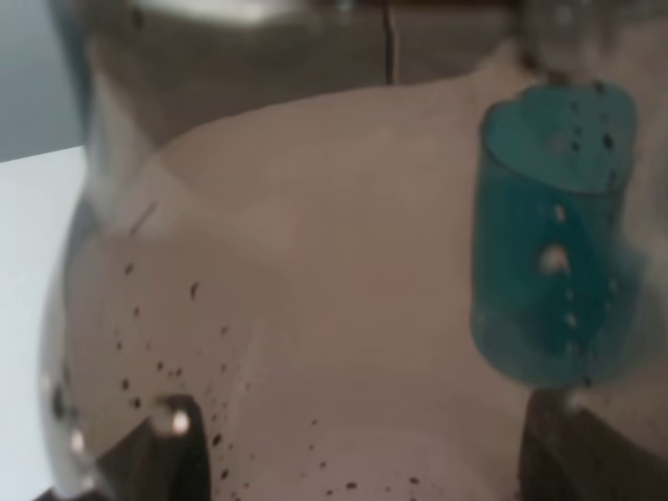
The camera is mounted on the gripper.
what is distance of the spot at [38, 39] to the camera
around 47.0 cm
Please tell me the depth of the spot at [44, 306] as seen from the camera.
around 28.9 cm
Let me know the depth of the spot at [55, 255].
around 31.5 cm
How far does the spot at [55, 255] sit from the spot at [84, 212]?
around 3.2 cm
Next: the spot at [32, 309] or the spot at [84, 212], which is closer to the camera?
the spot at [32, 309]
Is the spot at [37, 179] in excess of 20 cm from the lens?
yes
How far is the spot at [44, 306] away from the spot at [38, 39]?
around 26.9 cm
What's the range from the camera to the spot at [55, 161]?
around 38.0 cm
